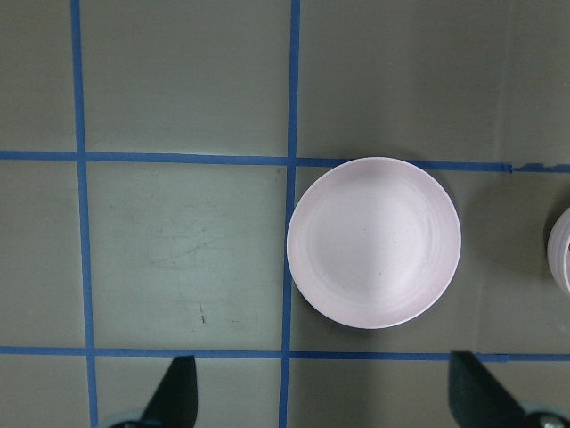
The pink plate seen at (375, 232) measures 7.9 inches across.
